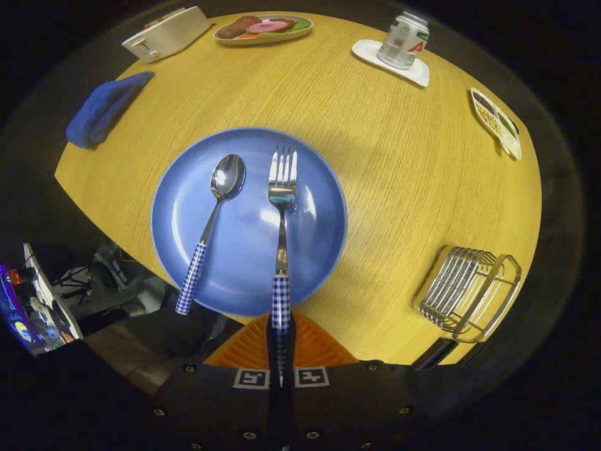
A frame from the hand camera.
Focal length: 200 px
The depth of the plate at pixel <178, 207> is eight inches.
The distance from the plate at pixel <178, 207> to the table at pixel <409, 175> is eleven inches.
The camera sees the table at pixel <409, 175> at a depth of eight inches.
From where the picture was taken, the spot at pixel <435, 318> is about six inches away.
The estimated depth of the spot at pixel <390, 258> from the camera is eight inches.
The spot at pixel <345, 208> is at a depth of seven inches.
